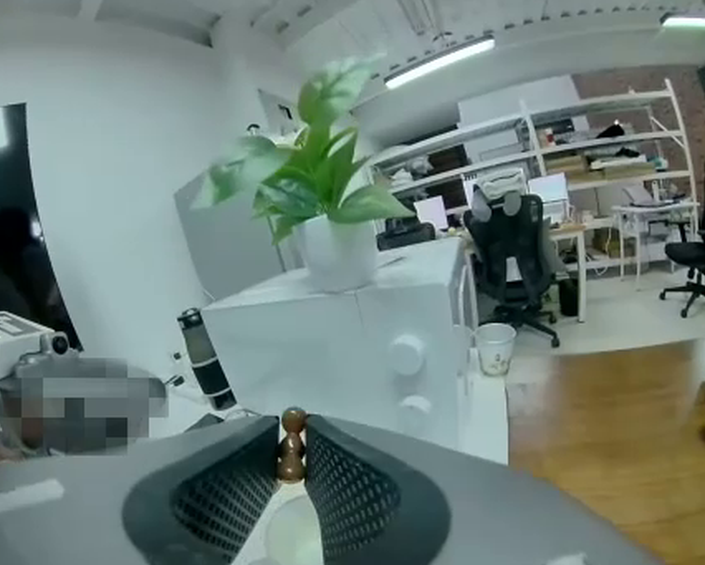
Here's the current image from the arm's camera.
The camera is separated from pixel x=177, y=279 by 96.1 centimetres.
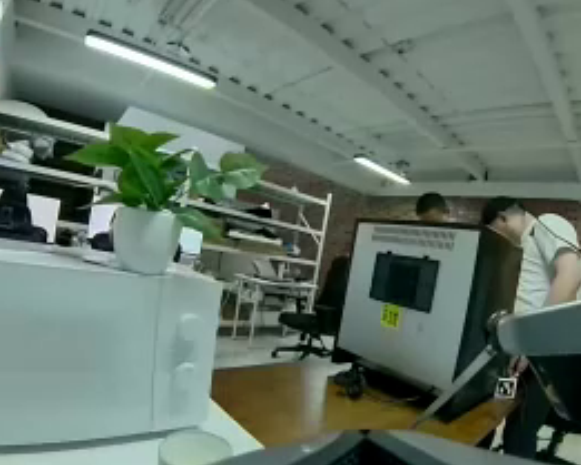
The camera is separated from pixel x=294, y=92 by 385.9 centimetres.
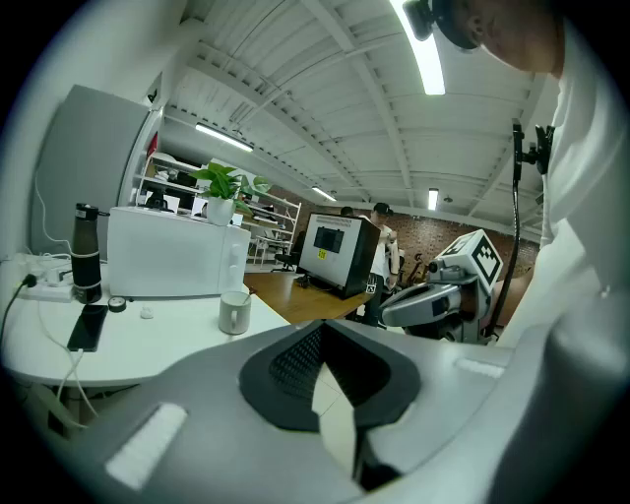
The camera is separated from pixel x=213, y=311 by 38.7 centimetres.
